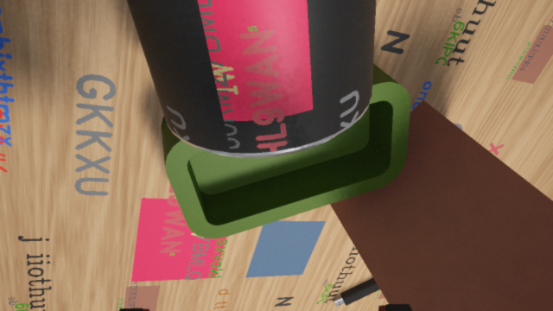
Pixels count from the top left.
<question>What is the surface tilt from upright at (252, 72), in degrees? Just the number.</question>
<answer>73</answer>
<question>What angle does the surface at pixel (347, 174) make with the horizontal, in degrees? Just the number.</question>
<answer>90</answer>
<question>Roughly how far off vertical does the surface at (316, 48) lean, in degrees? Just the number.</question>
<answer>77</answer>
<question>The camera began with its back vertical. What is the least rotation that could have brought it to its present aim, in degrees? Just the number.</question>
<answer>51</answer>
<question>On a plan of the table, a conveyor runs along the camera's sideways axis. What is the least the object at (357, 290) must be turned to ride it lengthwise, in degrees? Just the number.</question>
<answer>19</answer>
